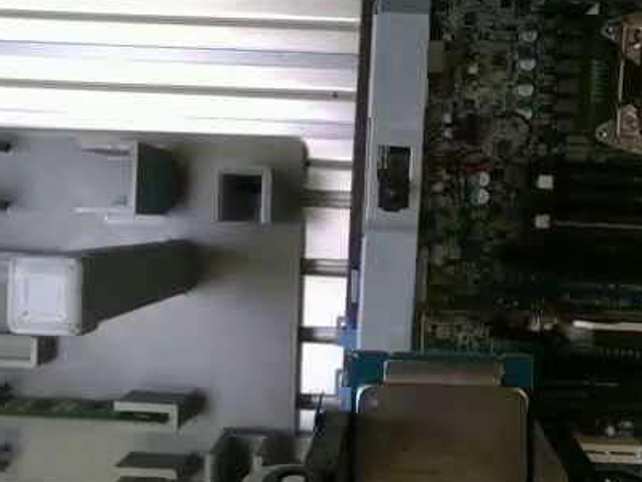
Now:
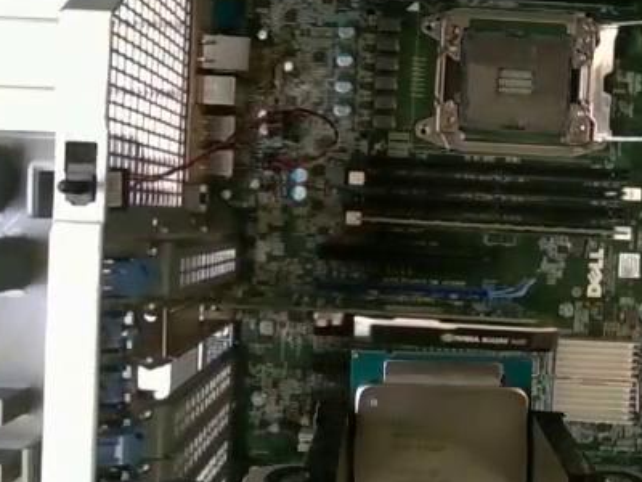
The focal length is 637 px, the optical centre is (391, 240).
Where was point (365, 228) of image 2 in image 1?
[546, 232]
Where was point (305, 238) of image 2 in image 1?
[483, 242]
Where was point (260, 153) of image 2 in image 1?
[439, 156]
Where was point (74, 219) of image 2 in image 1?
[386, 225]
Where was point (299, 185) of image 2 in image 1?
[482, 189]
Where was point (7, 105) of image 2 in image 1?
[171, 107]
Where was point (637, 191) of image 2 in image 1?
out of view
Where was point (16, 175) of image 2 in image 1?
[184, 179]
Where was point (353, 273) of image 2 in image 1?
[530, 277]
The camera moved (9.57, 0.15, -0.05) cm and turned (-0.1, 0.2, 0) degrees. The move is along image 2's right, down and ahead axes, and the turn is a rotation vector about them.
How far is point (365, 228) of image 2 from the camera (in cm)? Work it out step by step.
Match in image 1: (546, 232)
Lens distortion: small
With the camera's turn undone = (546, 232) rotated by (0.1, -0.2, 0) degrees = (544, 231)
Shift in x = 544 - 365 = 179 px
Pixels from centre = 544 - 391 = 153 px
Depth = (focal length × move right - pixels from centre × move ahead) / shift = (637 × 9.57 - 153 × (-0.05)) / 179 = (6096.09 - (-7.65)) / 179 = 6103.74 / 179 = 34.1 cm
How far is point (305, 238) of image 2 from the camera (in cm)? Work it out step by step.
Match in image 1: (483, 242)
Lens distortion: small
With the camera's turn undone = (483, 242) rotated by (0.1, -0.2, 0) degrees = (481, 241)
Shift in x = 481 - 305 = 176 px
Pixels from centre = 481 - 391 = 90 px
Depth = (focal length × move right - pixels from centre × move ahead) / shift = (637 × 9.57 - 90 × (-0.05)) / 176 = (6096.09 - (-4.5)) / 176 = 6100.59 / 176 = 34.7 cm
